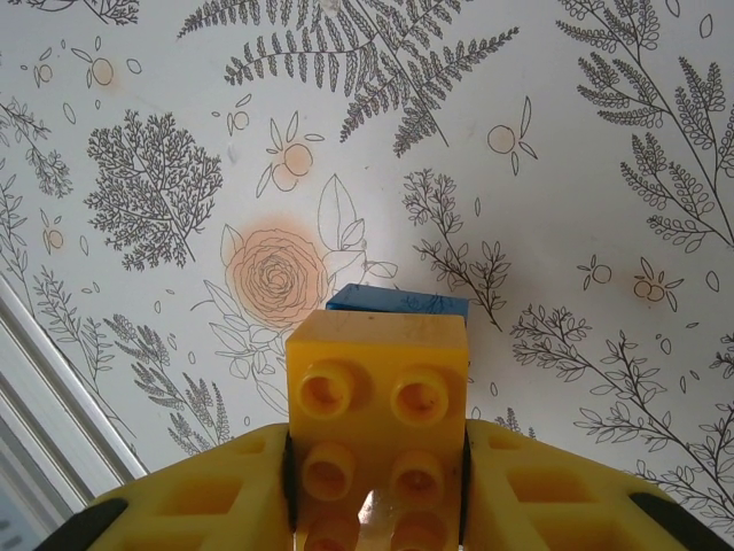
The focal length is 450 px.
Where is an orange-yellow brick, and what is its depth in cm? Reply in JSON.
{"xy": [375, 379], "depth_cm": 7.8}
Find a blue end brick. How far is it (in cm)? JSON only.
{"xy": [356, 301], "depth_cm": 11.9}
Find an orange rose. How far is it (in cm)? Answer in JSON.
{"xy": [276, 274], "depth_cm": 16.6}
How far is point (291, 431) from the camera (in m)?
0.08
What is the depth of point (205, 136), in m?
0.16
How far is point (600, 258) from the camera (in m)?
0.14
